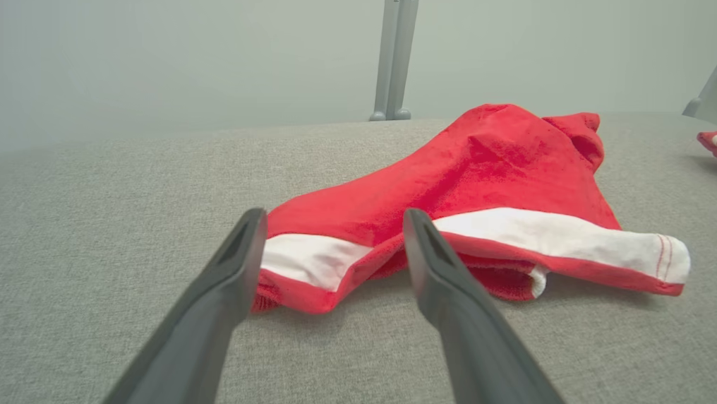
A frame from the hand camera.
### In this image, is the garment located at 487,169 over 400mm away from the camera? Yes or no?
No

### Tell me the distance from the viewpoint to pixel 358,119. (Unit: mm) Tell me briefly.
About 757mm from the camera.

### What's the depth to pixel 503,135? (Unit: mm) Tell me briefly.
I'd say 268mm.

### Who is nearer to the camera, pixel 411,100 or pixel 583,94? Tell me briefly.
pixel 411,100

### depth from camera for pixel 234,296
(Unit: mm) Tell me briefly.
I'd say 81mm.

